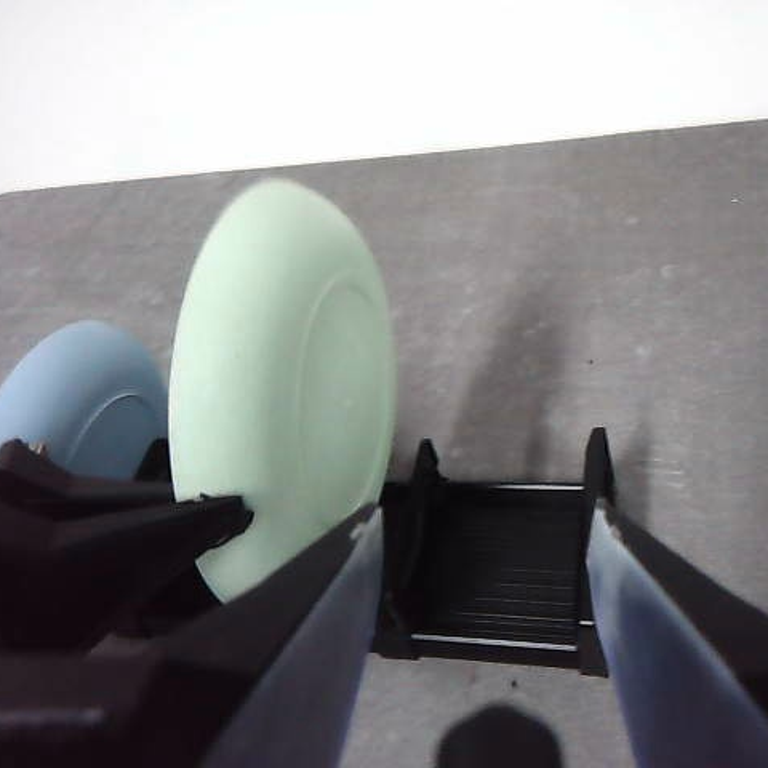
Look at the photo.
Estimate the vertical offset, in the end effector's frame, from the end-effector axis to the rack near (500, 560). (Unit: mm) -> 202 millimetres down
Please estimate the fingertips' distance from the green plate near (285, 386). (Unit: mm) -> 194 millimetres
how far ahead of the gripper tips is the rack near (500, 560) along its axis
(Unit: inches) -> 11.2 inches
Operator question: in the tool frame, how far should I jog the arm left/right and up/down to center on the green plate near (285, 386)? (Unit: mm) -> 84 millimetres left, 37 millimetres down
